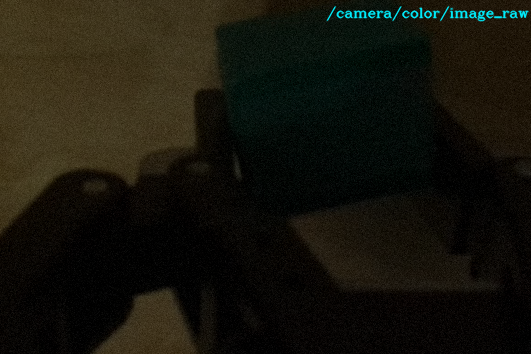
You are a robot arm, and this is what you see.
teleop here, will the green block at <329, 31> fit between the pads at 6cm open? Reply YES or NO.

YES

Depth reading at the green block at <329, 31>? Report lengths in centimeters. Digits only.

14.8

